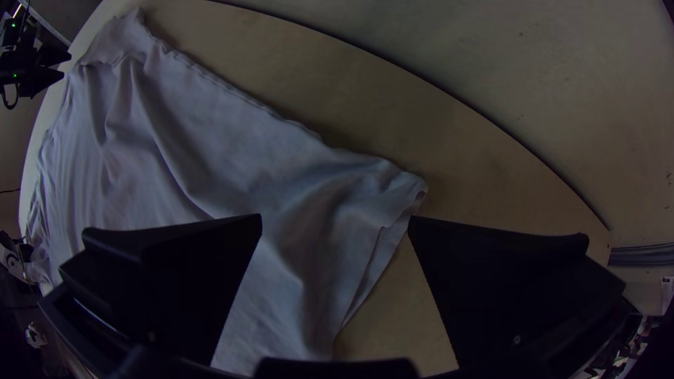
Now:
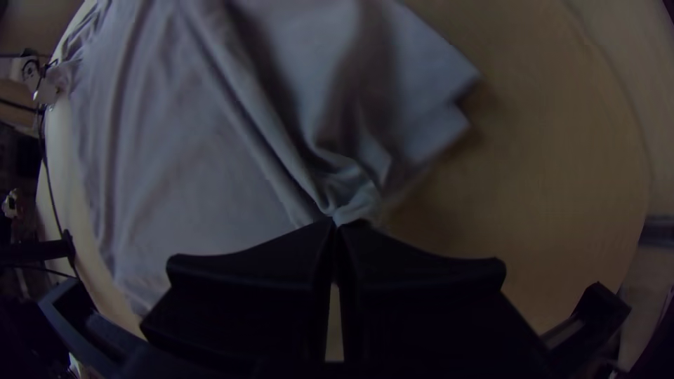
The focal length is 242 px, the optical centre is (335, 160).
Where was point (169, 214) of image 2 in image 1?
out of view
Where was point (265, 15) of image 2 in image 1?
hidden
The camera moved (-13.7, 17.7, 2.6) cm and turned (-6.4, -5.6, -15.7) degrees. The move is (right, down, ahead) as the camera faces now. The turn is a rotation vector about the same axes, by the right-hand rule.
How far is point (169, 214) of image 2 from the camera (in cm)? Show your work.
Match in image 1: out of view, so can't triangulate
Depth by eye ≈ 15.6 cm
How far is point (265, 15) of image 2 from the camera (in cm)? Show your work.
Match in image 1: hidden, so can't triangulate
Depth by eye ≈ 16.1 cm
